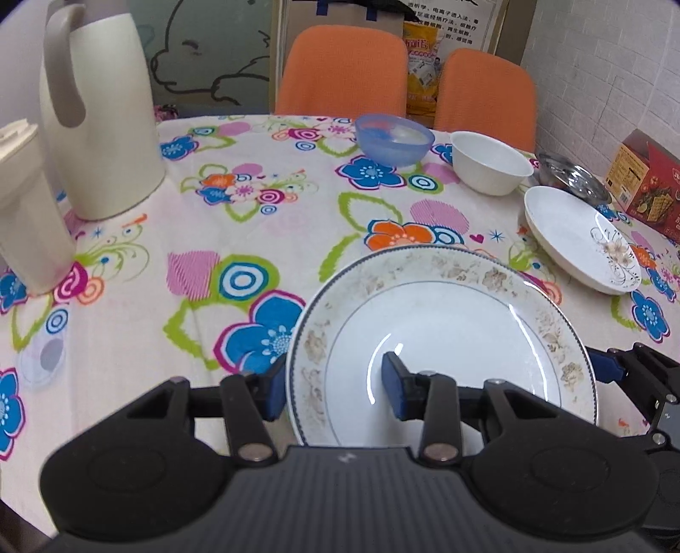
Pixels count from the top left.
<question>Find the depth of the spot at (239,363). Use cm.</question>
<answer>18.4 cm</answer>
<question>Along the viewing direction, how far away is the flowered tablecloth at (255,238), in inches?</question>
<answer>10.2 in</answer>
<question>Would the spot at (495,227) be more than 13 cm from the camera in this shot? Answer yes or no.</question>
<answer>Yes</answer>
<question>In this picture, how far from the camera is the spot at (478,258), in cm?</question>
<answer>18.6 cm</answer>
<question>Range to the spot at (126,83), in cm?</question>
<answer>19.1 cm</answer>
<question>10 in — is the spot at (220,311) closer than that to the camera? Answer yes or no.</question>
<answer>Yes</answer>
